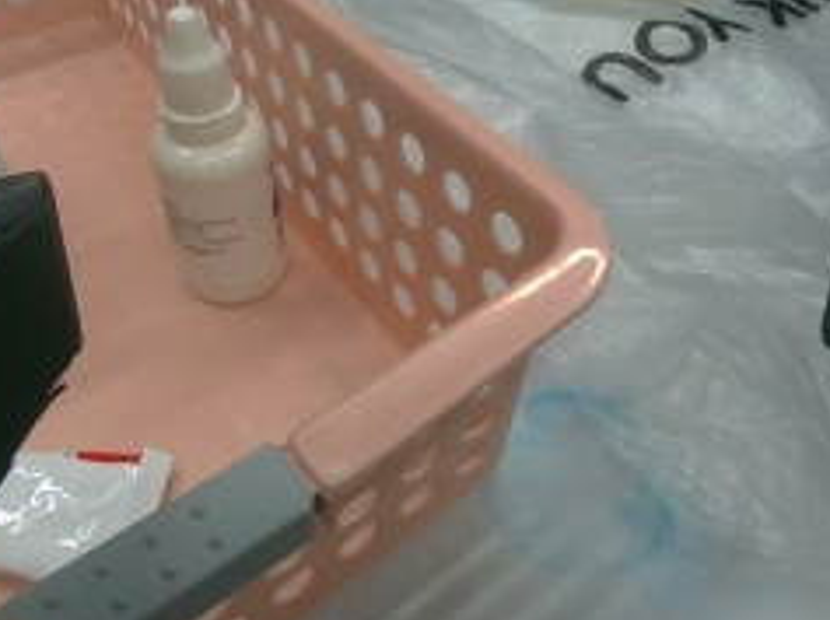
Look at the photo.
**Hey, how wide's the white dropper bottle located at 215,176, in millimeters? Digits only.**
27

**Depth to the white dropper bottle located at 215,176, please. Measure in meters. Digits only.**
0.187

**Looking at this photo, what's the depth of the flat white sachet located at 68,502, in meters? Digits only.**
0.175

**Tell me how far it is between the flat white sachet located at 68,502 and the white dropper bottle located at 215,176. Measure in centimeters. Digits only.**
8.3

